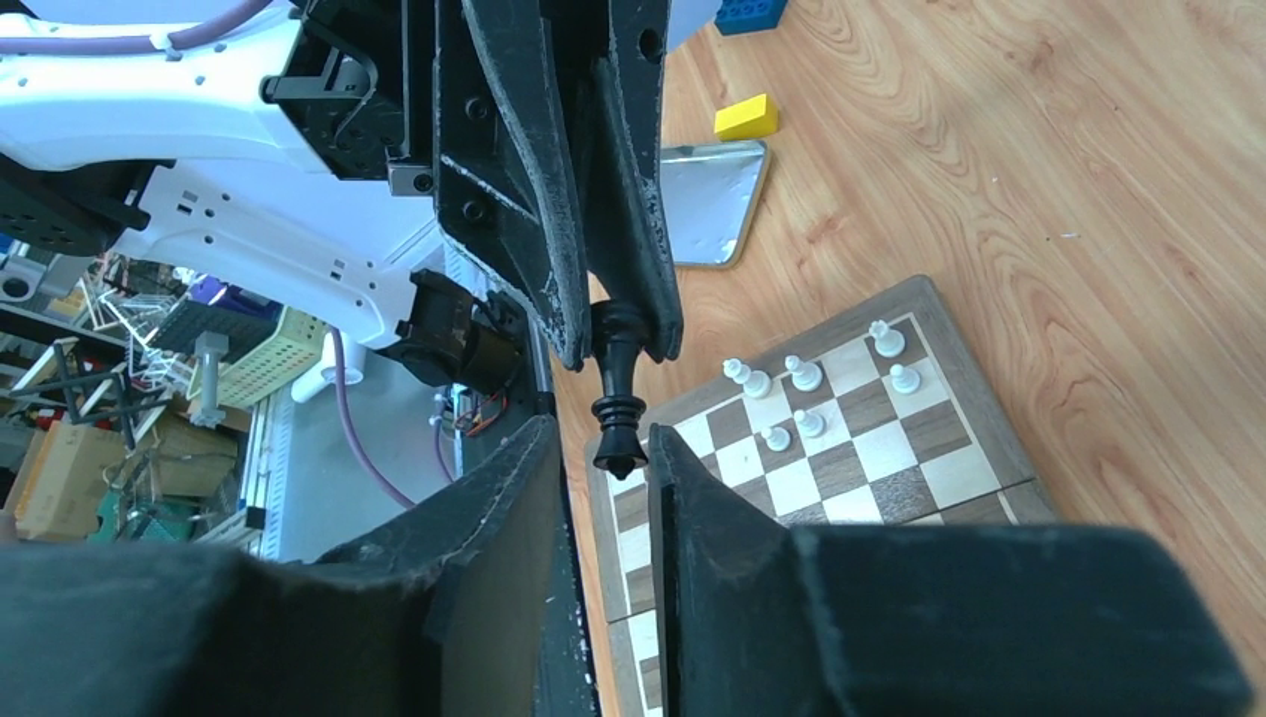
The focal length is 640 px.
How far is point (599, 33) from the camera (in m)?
0.164
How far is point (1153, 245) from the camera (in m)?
0.358
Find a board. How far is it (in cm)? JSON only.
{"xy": [915, 462], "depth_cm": 36.9}
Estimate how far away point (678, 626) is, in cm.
7.5
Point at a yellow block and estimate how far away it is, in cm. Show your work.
Pixel: (750, 118)
Opposite edges: (715, 133), (776, 110)
Size in pixels = √((776 - 715)² + (133 - 110)²) = 65 px
True size ≈ 5.6 cm
Distance from the camera = focal length × true size / size in pixels = 640 × 5.6 / 65 = 55.1 cm
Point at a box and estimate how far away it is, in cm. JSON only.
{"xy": [58, 486], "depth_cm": 278.9}
